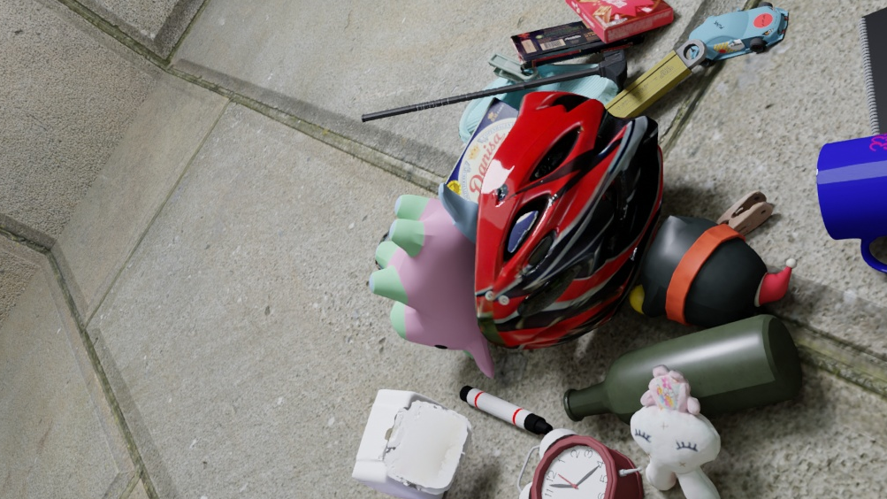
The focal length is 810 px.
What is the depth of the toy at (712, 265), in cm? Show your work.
Opposite edges: (643, 259), (785, 295)
Real size ≈ 12.9 cm
Apparent size = √((785 - 643)² + (295 - 259)²) = 146 px
Depth = focal length · real size / apparent size = 810 · 12.9 / 146 = 71.6 cm
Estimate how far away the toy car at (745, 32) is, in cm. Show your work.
Opposite edges: (689, 39), (788, 15)
Real size ≈ 11.0 cm
Apparent size = √((788 - 689)² + (39 - 15)²) = 102 px
Depth = focal length · real size / apparent size = 810 · 11.0 / 102 = 87.4 cm
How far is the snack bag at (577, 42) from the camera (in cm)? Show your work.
Opposite edges: (521, 62), (643, 34)
Real size ≈ 15.5 cm
Apparent size = √((643 - 521)² + (62 - 34)²) = 125 px
Depth = focal length · real size / apparent size = 810 · 15.5 / 125 = 100.4 cm
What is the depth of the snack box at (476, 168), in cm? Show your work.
Opposite edges: (501, 100), (457, 228)
Real size ≈ 16.2 cm
Apparent size = √((501 - 457)² + (228 - 100)²) = 135 px
Depth = focal length · real size / apparent size = 810 · 16.2 / 135 = 97.2 cm
